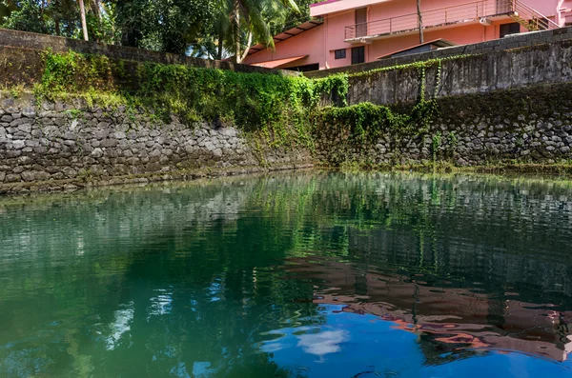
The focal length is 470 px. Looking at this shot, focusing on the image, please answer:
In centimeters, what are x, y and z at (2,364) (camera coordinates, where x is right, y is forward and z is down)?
(-153, 255, 95)

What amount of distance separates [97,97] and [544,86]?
1272cm

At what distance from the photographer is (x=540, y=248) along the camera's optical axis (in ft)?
15.7

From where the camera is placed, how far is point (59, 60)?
40.1ft

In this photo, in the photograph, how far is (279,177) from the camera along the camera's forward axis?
14.8 m

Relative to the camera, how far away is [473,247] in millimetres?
4949

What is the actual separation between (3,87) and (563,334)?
1249 centimetres

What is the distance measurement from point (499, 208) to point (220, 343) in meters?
5.75

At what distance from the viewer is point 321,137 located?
19.0 metres

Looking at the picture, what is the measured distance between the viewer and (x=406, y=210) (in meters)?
7.33

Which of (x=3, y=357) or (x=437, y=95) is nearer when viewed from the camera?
(x=3, y=357)

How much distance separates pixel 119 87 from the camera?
1355 centimetres

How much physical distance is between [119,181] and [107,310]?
1029 cm

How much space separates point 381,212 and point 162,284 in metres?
4.19

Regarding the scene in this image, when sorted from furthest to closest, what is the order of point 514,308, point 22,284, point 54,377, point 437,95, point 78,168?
point 437,95 > point 78,168 > point 22,284 > point 514,308 > point 54,377

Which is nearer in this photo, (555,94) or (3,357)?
(3,357)

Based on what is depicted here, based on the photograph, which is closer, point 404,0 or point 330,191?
point 330,191

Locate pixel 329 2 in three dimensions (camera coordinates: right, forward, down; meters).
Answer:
(2.45, 26.73, -10.55)

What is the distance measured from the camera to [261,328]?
298cm

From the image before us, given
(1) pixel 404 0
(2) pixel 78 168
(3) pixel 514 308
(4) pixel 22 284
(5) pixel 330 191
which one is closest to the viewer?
(3) pixel 514 308

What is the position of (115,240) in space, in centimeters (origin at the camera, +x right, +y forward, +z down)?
(-202, 562, 61)

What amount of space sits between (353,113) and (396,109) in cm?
172

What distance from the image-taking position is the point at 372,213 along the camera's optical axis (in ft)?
23.6
